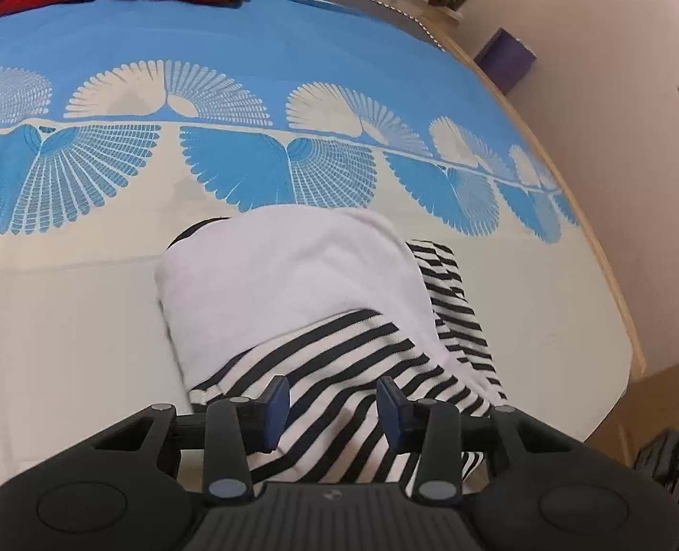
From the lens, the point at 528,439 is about 7.6 cm away.
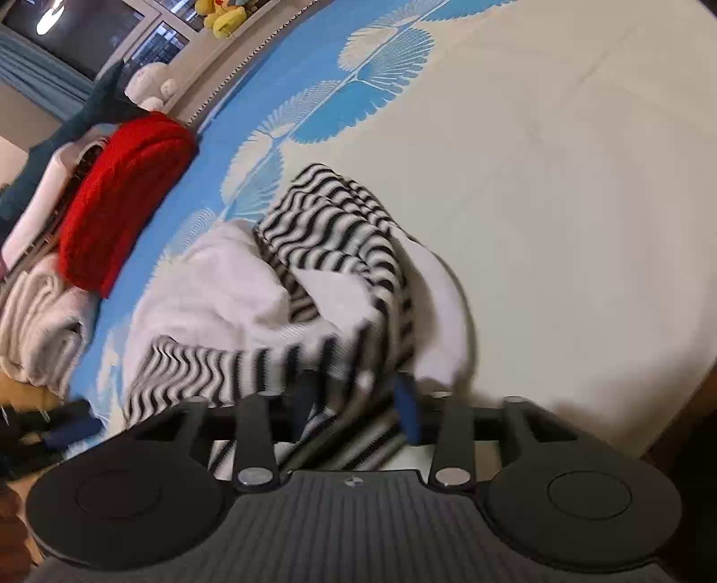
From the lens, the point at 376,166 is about 33.4 cm away.
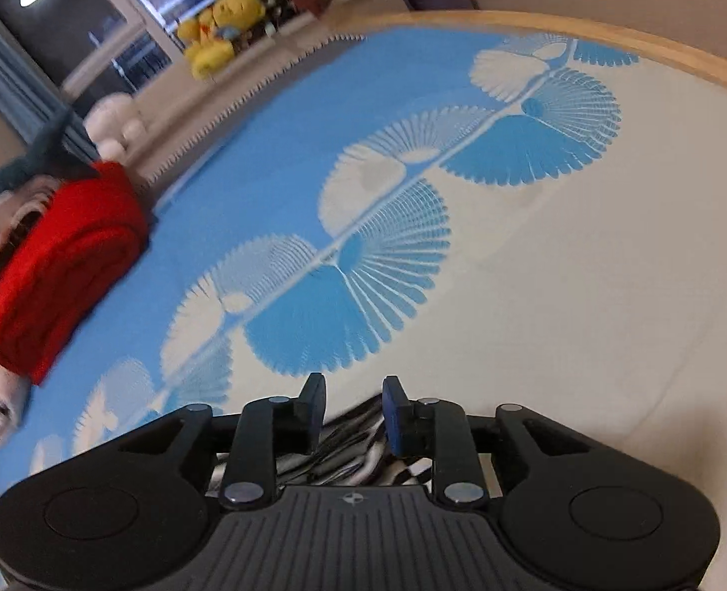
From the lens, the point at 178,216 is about 77.5 cm away.
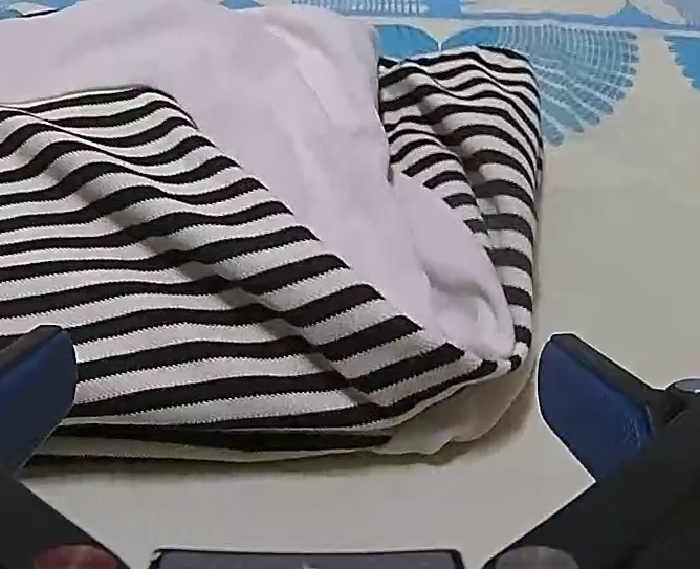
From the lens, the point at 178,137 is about 33.1 cm away.
